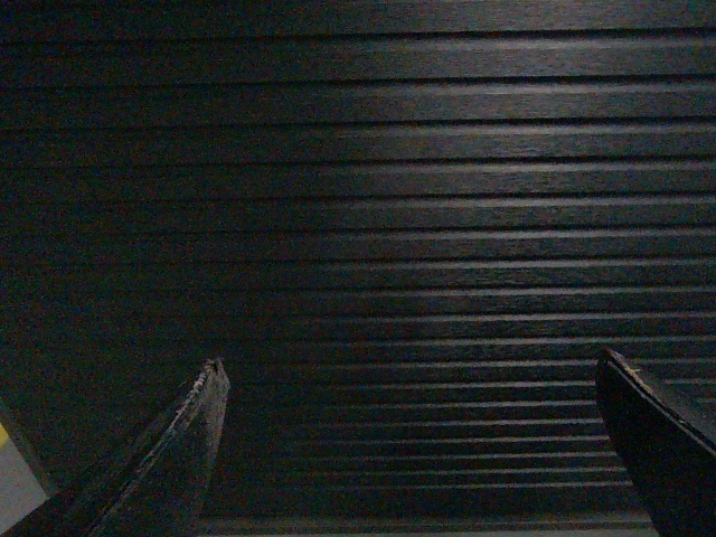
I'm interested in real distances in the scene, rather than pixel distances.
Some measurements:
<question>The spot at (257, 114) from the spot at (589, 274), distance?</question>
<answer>Close to 239 mm.</answer>
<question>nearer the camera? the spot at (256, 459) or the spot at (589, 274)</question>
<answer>That's the spot at (589, 274).</answer>
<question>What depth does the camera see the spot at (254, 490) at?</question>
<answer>Looks like 419 mm.</answer>
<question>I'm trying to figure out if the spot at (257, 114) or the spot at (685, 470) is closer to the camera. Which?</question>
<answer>The spot at (685, 470) sits closer.</answer>
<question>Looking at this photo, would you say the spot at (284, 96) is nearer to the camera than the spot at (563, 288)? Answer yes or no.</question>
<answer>yes</answer>
